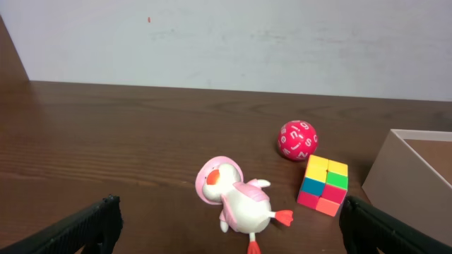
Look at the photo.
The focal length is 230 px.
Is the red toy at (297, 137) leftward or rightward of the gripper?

right

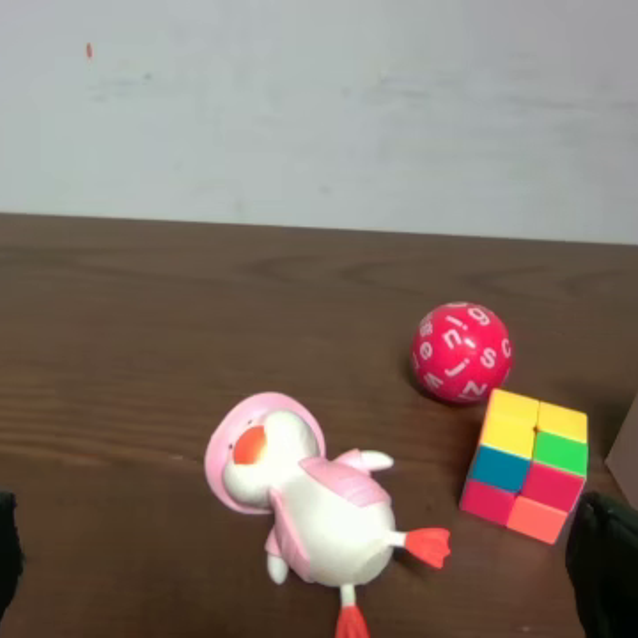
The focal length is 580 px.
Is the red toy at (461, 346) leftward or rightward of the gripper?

right

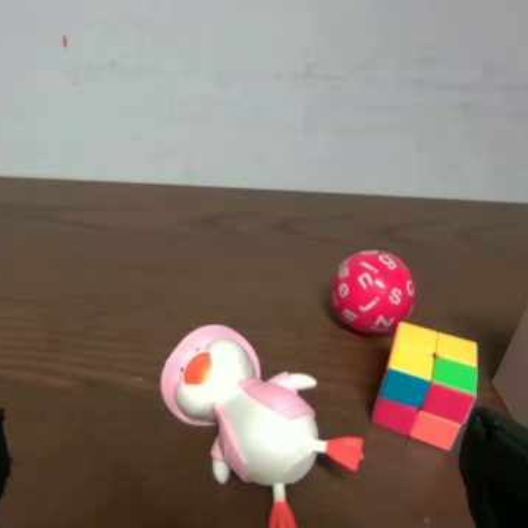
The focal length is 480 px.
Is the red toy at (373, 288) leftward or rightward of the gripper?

right

